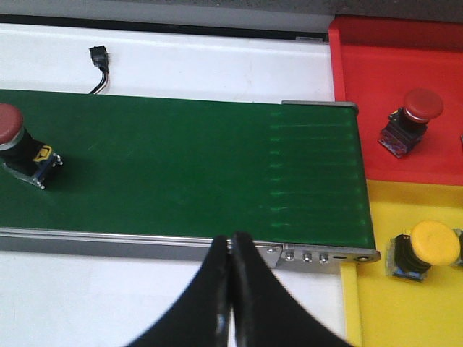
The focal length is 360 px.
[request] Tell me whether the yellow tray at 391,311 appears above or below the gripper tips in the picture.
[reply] In the picture, the yellow tray at 391,311 is below the gripper tips.
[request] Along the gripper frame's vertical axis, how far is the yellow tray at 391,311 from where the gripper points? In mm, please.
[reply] The gripper's vertical error to the yellow tray at 391,311, expressed in its own frame, is 171 mm down.
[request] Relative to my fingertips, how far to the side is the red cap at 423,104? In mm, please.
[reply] Just about 186 mm right.
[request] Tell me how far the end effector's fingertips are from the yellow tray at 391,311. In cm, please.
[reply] About 27.9 cm.
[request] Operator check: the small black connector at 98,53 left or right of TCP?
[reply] Left.
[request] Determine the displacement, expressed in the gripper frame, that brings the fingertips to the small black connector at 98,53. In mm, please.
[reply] The gripper should go 180 mm left, 42 mm up and 401 mm forward.
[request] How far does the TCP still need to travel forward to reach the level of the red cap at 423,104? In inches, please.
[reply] 10.1 in from the fingertips.
